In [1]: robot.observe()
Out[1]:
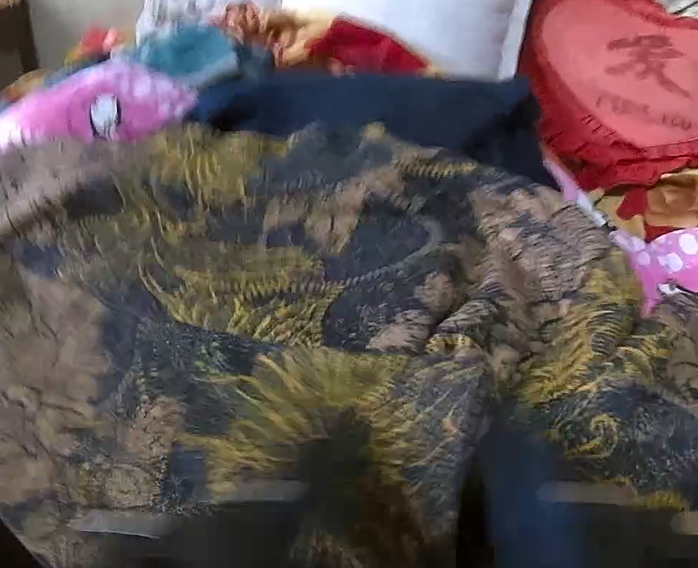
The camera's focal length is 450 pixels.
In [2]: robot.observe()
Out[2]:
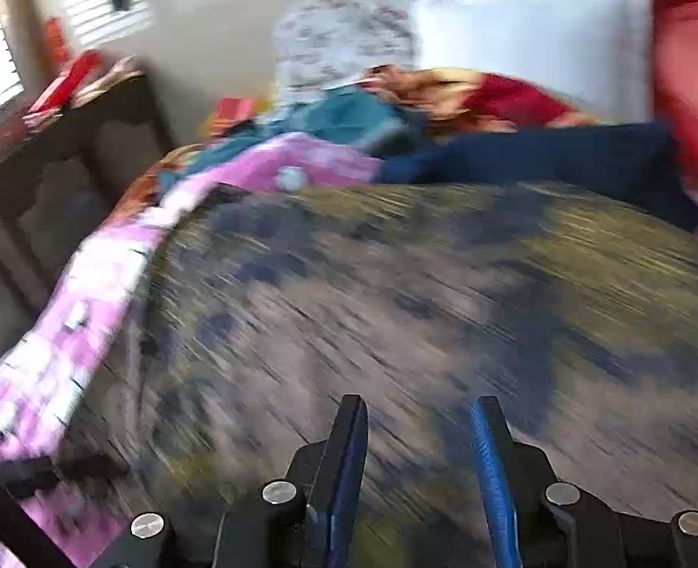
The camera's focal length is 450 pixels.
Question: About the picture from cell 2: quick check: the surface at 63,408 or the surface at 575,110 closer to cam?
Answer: the surface at 63,408

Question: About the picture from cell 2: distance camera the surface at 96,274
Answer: 45 cm

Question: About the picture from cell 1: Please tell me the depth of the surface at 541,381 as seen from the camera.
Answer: 12 cm

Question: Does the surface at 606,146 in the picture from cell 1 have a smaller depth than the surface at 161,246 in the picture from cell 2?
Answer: nope

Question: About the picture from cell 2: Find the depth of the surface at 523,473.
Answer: 8 cm

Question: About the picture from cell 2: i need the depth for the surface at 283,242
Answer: 30 cm

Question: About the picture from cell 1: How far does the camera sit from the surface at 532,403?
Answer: 11 cm

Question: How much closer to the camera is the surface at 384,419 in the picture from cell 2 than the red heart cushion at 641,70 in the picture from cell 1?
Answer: 25 cm

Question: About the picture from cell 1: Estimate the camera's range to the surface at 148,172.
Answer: 20 cm

